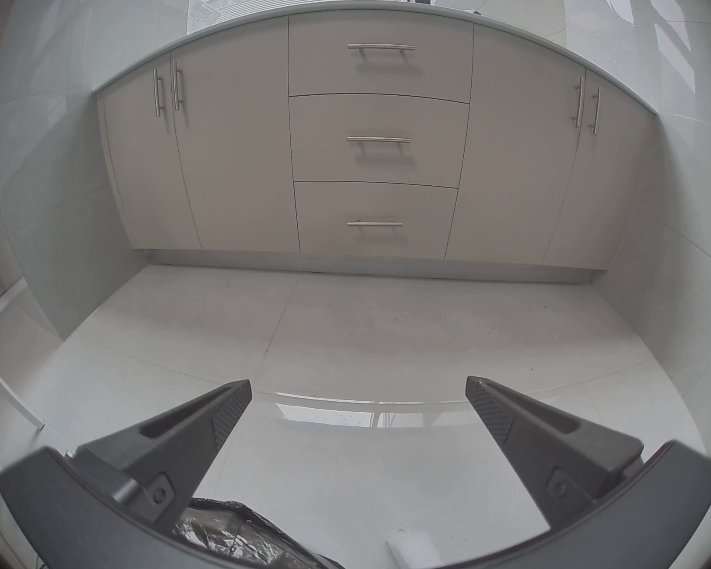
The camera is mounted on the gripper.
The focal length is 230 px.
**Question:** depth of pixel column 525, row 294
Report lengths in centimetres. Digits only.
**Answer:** 71.7

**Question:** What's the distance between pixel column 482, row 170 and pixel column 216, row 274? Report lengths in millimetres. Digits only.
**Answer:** 950

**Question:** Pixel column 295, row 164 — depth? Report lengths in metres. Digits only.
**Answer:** 0.542

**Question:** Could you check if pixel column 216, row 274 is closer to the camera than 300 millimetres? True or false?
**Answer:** False.

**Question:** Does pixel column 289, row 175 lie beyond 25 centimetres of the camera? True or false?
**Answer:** True.

